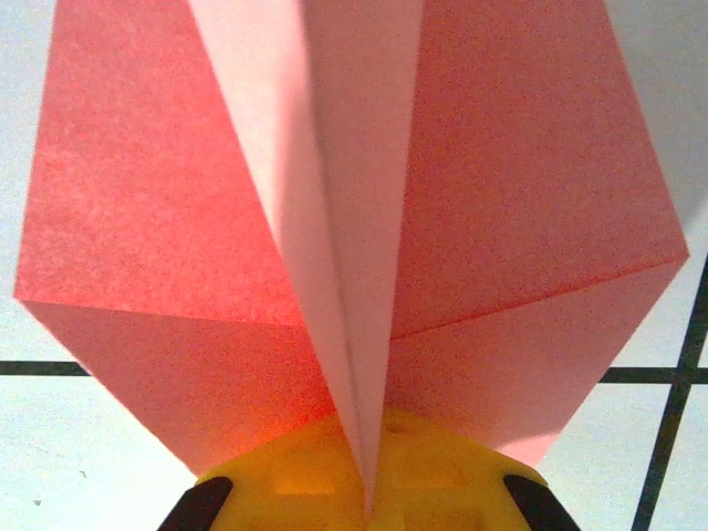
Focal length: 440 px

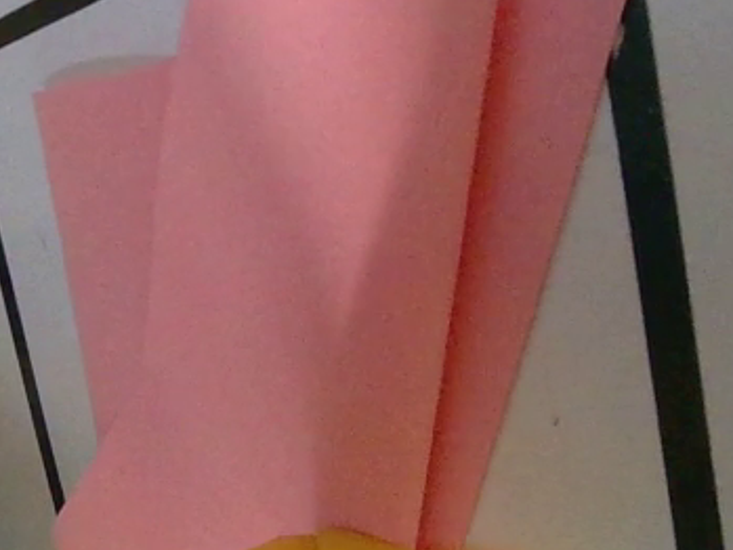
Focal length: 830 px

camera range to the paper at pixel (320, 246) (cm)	8.6
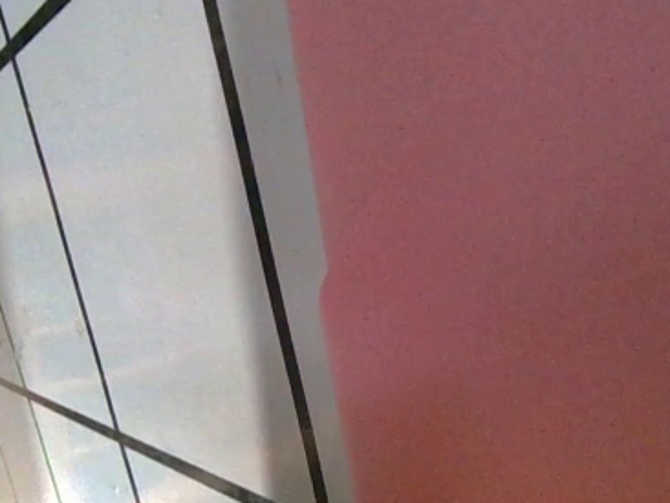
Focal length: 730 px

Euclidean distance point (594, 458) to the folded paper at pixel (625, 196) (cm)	2.6
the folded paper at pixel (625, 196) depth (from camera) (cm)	5.9
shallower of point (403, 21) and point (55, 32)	point (403, 21)
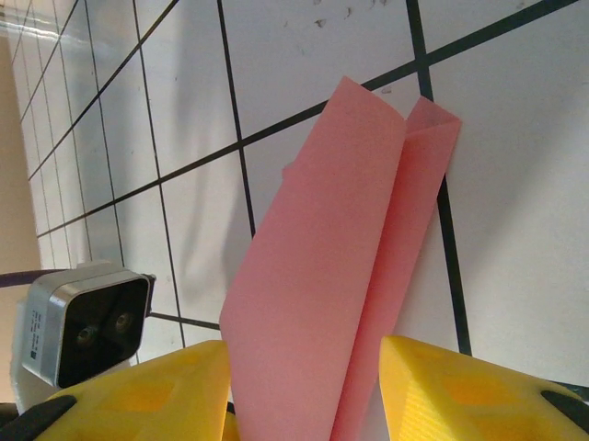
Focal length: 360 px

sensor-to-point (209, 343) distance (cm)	8.6
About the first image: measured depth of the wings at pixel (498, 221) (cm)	6.7
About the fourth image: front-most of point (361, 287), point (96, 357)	point (361, 287)
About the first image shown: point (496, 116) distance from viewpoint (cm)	6.8
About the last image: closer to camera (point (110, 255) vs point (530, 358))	point (530, 358)
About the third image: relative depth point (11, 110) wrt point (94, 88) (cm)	4.9
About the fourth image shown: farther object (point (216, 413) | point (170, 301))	point (170, 301)
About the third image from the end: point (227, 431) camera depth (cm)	10.1
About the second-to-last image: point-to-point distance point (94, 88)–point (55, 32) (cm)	1.9
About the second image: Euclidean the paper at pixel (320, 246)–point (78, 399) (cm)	5.7
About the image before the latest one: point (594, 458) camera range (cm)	6.8
